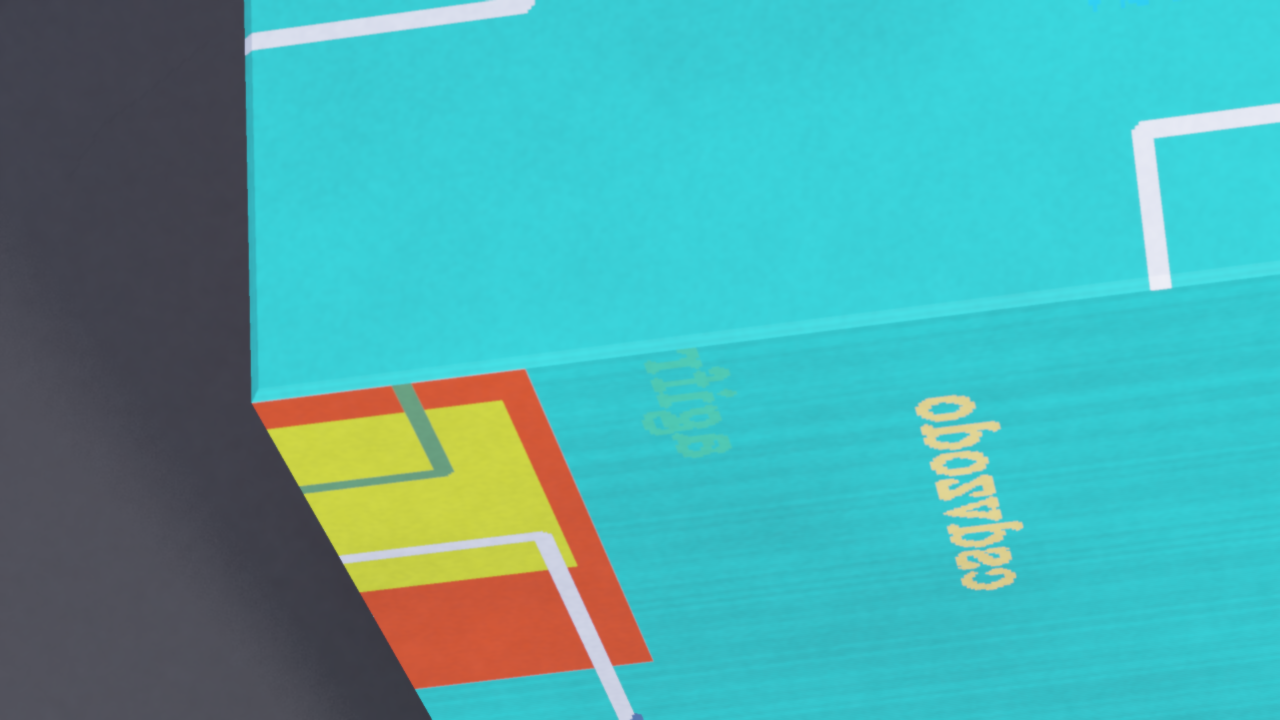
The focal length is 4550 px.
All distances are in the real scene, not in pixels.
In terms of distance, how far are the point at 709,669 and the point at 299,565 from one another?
273 mm

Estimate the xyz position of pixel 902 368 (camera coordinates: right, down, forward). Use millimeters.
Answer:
(22, 1, 373)

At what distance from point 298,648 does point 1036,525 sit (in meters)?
0.301

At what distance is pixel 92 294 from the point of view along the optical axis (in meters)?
0.722

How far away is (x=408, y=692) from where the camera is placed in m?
0.683

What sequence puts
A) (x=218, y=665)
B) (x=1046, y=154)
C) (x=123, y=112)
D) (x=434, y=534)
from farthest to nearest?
(x=123, y=112), (x=218, y=665), (x=434, y=534), (x=1046, y=154)

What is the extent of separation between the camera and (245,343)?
71.3cm

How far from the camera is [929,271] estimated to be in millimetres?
366

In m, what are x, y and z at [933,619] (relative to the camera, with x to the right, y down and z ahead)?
(0.027, 0.024, 0.420)

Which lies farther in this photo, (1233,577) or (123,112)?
(123,112)

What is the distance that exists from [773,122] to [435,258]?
0.030 metres

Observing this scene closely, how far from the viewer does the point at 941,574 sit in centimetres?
41.1

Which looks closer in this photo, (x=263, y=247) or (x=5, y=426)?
(x=263, y=247)

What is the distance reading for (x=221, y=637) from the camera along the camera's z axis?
2.270ft

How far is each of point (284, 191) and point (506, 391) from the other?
1.02 inches

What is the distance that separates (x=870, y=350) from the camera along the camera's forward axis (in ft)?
1.213

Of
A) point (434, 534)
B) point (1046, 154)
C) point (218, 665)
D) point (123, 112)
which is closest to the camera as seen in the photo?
point (1046, 154)

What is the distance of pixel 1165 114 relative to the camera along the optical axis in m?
0.369

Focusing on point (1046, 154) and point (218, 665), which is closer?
point (1046, 154)

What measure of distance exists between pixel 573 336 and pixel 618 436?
1.6 centimetres

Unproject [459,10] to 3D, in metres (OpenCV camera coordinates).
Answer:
(-0.015, -0.030, 0.384)

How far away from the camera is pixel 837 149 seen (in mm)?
372

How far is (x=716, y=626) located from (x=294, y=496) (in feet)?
0.944
